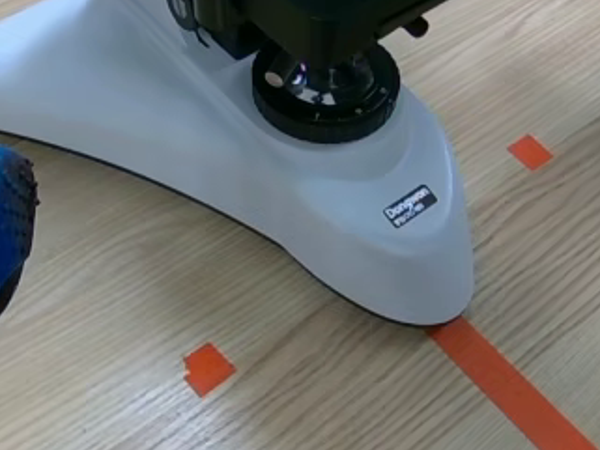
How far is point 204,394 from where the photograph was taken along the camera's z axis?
1.040 ft

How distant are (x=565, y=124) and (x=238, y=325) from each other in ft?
0.733

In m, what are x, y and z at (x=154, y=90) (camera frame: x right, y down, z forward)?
(-0.069, -0.064, 0.343)

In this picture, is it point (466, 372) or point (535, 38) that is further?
point (535, 38)

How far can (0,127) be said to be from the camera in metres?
0.382

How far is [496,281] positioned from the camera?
0.358 meters

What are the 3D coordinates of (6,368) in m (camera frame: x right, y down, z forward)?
(-0.128, 0.063, 0.319)

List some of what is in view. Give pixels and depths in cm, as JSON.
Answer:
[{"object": "microscope", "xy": [230, 126], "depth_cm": 32.5}]

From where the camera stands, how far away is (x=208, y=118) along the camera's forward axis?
332mm

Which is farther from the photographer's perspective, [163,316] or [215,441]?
[163,316]

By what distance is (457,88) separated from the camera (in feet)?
1.425

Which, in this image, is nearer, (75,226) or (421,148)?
(421,148)

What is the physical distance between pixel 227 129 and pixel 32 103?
107 mm

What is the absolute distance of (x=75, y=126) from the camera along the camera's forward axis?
35.7 centimetres

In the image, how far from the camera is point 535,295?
1.162ft

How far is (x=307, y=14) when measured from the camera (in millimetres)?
195

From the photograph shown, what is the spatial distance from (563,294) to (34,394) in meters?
0.245

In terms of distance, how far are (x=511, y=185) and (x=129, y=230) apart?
0.200m
